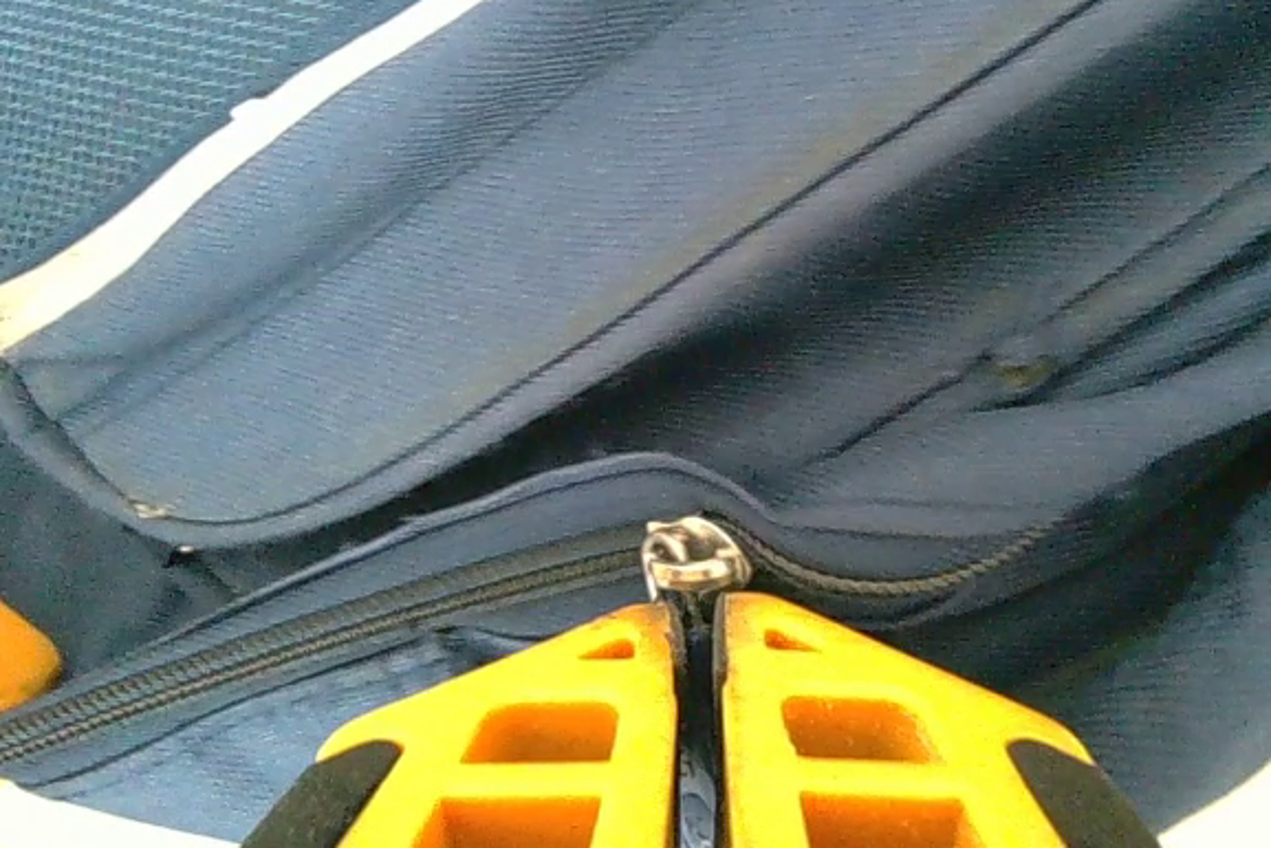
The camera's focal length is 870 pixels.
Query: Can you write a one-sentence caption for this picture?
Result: Yellow gripper fingers close around the pull of a metal zipper on dark blue fabric.
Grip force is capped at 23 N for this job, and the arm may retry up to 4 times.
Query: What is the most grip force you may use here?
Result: I may use at most 23 N of grip force.
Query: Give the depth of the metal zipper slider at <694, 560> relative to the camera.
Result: Around 0.093m.
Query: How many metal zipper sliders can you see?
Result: I can see one metal zipper slider.
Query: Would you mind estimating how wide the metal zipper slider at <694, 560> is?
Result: Around 0.011m.
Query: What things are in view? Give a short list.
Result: Dark blue fabric item, zipper, metal zipper slider, yellow gripper fingers, white edging, blue textured surface
